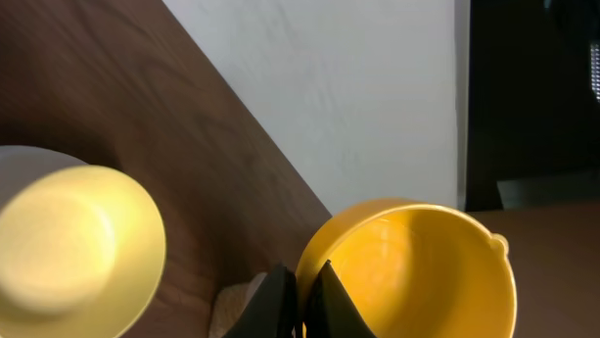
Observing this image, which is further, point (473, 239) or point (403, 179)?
point (403, 179)

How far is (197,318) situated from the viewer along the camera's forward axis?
40.3cm

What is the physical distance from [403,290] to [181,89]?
0.392 meters

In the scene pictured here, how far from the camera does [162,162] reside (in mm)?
385

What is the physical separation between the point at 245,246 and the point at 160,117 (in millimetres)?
249

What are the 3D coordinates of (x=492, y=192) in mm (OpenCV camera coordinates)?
(516, 63, 839)

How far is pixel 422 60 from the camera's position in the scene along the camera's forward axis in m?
0.483

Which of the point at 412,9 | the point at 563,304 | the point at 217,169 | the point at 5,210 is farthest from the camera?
the point at 563,304

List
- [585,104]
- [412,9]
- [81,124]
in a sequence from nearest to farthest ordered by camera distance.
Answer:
[81,124], [412,9], [585,104]

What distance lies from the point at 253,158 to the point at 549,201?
2.605ft

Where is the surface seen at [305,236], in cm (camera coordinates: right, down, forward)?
(1.4, 16.5, 77.9)

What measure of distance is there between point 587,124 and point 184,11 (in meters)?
0.762

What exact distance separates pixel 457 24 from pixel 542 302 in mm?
660

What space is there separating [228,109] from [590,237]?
2.836 ft

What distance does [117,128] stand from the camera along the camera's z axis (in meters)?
0.332

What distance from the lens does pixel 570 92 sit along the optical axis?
1.805ft

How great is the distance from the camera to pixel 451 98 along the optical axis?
1.810ft

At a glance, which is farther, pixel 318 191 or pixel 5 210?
pixel 318 191

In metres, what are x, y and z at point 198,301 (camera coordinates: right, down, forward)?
(-0.131, 0.170, 0.409)

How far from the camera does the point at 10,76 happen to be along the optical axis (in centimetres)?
25.1

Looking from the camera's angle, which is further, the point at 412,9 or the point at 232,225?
the point at 232,225

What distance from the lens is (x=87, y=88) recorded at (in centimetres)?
30.7

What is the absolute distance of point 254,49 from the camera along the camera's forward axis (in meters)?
0.477
